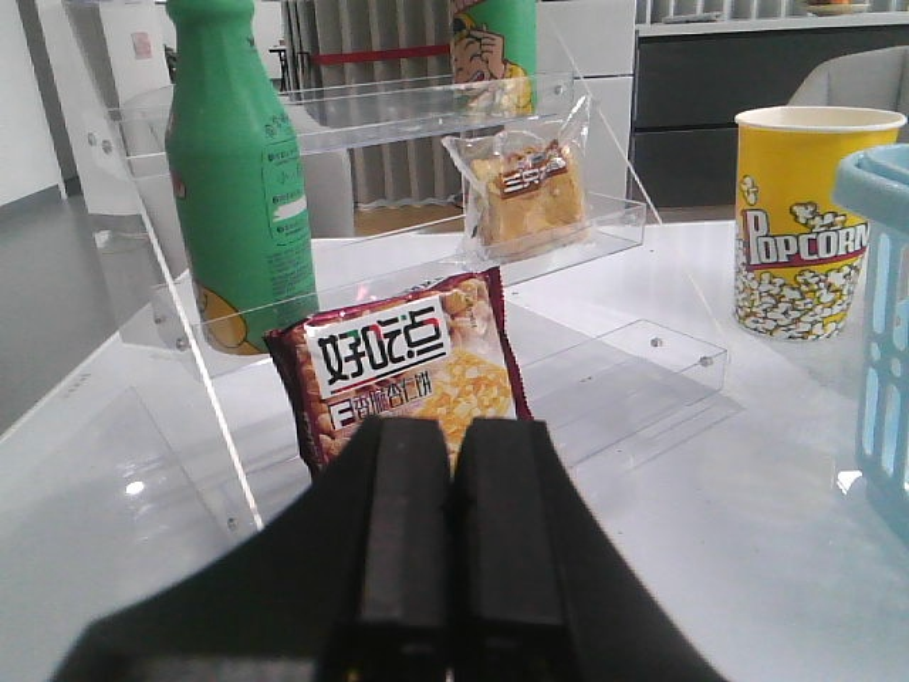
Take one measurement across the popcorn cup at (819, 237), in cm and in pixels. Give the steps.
Physical size ≈ 19.4 cm
Endpoints: (818, 339), (821, 107)
Size in the image = √((821 − 818)² + (339 − 107)²) = 232 px
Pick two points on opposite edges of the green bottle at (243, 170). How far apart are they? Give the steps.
Physical size ≈ 6.4 cm
Endpoints: (173, 184), (302, 160)
Size in the image = √((302 − 173)² + (184 − 160)²) = 131 px
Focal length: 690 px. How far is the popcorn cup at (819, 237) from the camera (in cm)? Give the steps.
Distance = focal length × physical size ÷ size in the image = 690 × 19.4 ÷ 232 = 57.7 cm
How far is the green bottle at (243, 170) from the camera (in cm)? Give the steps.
Distance = focal length × physical size ÷ size in the image = 690 × 6.4 ÷ 131 = 33.7 cm
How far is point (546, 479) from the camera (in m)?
0.096
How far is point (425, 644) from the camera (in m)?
0.071
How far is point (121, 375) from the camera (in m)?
0.592
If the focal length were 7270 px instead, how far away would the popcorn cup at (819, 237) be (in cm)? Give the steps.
Distance = focal length × physical size ÷ size in the image = 7270 × 19.4 ÷ 232 = 607.9 cm
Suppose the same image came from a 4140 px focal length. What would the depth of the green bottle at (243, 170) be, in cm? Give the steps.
Distance = focal length × physical size ÷ size in the image = 4140 × 6.4 ÷ 131 = 202.3 cm
